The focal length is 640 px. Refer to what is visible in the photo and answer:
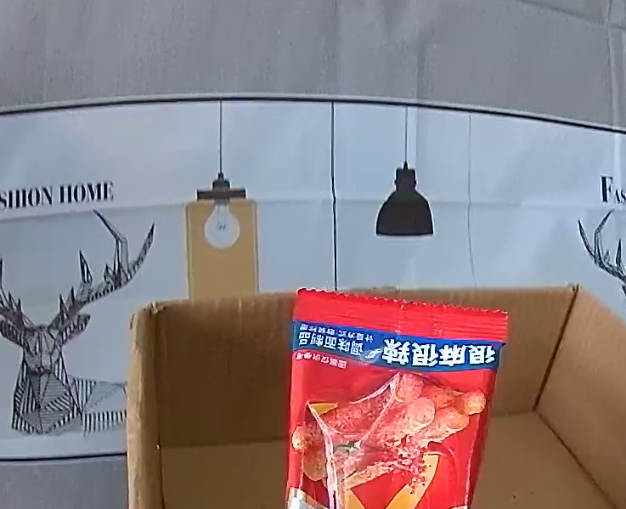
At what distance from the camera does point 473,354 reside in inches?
6.35

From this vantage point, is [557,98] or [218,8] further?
[557,98]

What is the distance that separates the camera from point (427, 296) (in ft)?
1.184

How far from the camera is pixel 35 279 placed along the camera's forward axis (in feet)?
1.623

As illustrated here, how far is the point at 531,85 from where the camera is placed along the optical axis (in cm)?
60.5

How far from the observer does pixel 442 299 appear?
1.196ft

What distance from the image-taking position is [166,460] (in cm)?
36.0

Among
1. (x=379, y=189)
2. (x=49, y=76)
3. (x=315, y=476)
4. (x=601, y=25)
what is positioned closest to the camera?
(x=315, y=476)

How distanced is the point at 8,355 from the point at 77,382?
0.067m

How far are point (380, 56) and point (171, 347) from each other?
348 mm

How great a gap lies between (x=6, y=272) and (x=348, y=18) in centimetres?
36.6

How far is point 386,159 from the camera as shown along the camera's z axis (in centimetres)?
57.0

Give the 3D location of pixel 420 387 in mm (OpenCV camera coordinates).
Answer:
(27, 34, 157)

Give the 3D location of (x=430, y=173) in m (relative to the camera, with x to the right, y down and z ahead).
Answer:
(0.107, -0.077, 0.583)

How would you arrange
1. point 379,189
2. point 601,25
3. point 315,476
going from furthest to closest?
1. point 601,25
2. point 379,189
3. point 315,476

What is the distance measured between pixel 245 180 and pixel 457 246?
0.208 metres

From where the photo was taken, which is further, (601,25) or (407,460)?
(601,25)

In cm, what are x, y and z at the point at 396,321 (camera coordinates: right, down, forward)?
(2.3, 1.8, 17.0)

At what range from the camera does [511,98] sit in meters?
0.600

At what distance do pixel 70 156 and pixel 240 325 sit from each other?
261 mm

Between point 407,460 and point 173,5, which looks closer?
point 407,460

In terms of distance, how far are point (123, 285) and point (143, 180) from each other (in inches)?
3.47

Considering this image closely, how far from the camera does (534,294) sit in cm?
38.2
